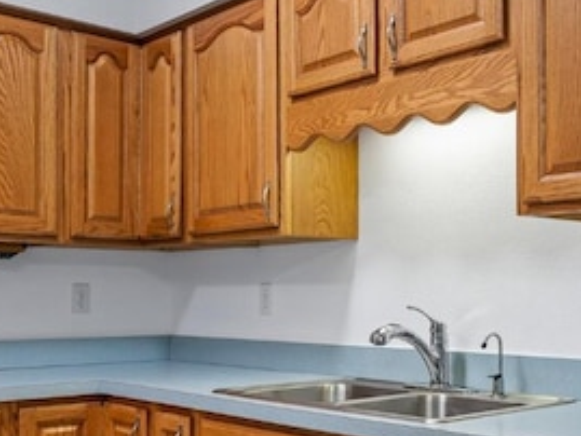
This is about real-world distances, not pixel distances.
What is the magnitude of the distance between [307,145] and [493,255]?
0.53 metres

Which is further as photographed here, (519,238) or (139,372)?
(139,372)

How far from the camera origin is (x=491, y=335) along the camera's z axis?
6.29ft

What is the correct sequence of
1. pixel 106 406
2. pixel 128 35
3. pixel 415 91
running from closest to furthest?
pixel 415 91
pixel 106 406
pixel 128 35

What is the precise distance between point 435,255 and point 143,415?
800 millimetres

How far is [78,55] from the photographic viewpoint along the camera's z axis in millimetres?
2651

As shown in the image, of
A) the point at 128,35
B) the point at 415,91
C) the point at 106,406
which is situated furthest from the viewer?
the point at 128,35

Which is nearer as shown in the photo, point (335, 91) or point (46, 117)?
point (335, 91)

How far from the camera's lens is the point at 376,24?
196 centimetres

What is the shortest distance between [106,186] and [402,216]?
3.06ft

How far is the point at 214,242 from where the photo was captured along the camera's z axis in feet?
8.39

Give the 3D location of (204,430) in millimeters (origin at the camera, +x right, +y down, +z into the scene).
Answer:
(-188, 469, 1983)

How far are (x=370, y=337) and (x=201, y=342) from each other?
87 cm

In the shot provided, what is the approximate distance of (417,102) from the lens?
1.86 m

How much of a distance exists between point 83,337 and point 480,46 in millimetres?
1655

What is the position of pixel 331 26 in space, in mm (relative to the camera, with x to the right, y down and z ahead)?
(96, -427, 2069)

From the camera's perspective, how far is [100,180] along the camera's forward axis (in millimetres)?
2667

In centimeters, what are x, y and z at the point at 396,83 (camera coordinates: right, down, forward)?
(22, -28, 191)

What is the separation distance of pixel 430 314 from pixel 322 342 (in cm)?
41

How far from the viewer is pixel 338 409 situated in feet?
5.71

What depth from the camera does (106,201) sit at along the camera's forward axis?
2678 millimetres

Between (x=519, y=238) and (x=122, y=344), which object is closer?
(x=519, y=238)

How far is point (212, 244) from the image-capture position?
2.65m
